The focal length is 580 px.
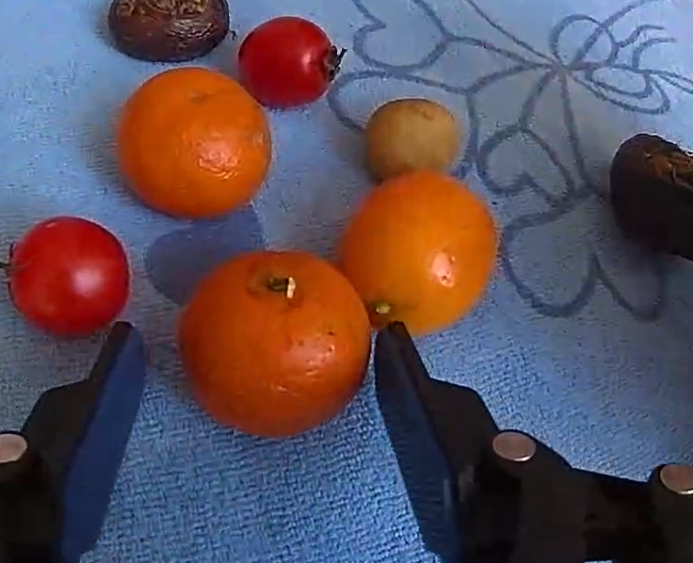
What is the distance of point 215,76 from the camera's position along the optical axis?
13.7cm

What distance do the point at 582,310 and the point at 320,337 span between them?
9.1 centimetres

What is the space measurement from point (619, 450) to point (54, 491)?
136 millimetres

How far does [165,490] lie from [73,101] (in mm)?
119

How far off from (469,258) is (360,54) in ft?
0.329

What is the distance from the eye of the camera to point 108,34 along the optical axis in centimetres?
17.5

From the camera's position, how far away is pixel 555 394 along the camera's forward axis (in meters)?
0.146

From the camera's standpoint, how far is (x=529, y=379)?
147mm

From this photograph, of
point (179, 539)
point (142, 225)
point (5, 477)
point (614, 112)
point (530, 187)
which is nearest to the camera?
point (5, 477)

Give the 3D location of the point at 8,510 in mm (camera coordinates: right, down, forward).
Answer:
(-43, 33, 64)

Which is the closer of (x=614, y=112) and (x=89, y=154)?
(x=89, y=154)

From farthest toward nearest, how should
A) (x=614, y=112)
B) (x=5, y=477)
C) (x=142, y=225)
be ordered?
1. (x=614, y=112)
2. (x=142, y=225)
3. (x=5, y=477)

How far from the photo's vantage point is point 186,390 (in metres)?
0.126

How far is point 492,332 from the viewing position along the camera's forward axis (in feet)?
0.496

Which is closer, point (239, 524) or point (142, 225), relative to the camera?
point (239, 524)

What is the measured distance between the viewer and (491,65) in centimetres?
20.6

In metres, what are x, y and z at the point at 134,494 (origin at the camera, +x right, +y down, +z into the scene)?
(-0.043, 0.047, 0.112)

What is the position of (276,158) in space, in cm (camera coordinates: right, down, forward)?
(-2.0, -3.6, 16.4)

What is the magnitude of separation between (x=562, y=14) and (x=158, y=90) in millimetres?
203

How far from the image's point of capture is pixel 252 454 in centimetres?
12.3

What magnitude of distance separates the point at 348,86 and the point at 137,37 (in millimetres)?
72

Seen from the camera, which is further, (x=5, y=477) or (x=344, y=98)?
(x=344, y=98)

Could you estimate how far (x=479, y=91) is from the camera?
0.649 feet
